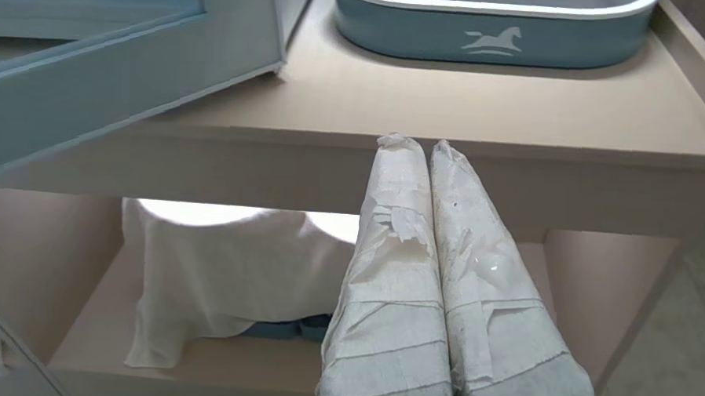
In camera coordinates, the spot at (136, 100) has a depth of 16.0 inches.
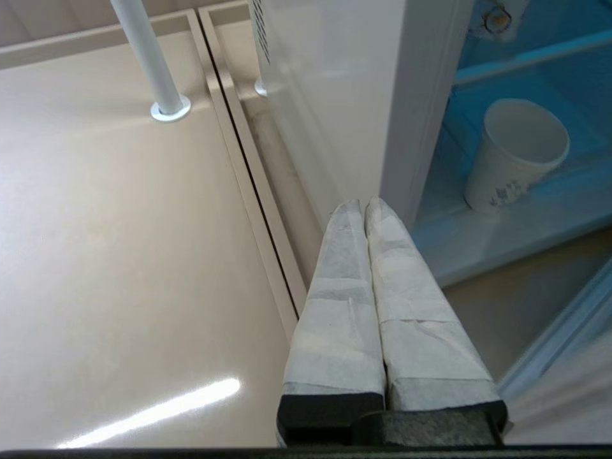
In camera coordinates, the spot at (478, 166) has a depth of 14.7 inches.
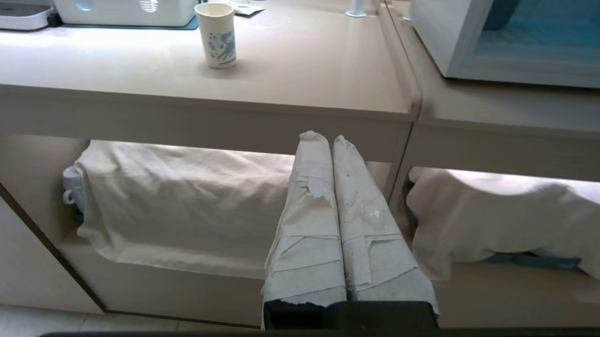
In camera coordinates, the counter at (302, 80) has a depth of 20.8 inches.
